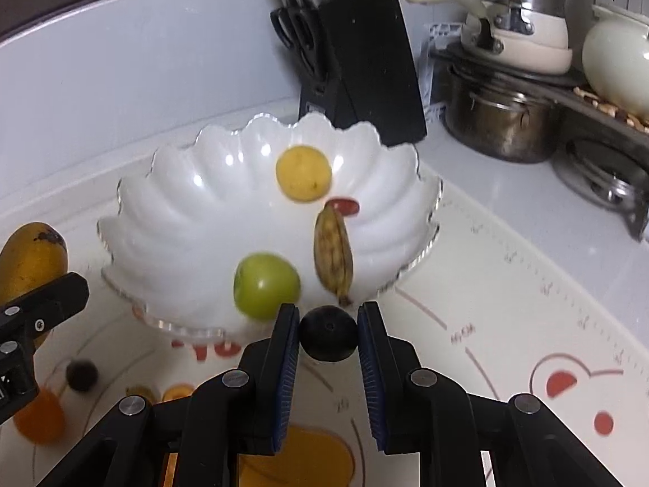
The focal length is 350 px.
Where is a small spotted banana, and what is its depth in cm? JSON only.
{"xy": [334, 254], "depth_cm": 26.2}
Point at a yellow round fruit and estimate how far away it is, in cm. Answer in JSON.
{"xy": [304, 174], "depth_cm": 32.7}
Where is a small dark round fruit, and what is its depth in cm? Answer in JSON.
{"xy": [328, 334], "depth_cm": 11.1}
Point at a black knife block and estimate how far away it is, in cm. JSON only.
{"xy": [358, 60], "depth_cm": 35.0}
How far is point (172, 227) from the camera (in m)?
0.318
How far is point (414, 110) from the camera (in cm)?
44.0
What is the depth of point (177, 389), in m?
0.207
